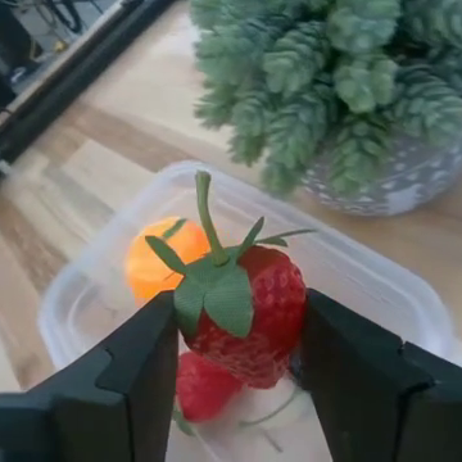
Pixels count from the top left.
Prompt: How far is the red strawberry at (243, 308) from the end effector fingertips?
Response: 2.1 cm from the fingertips.

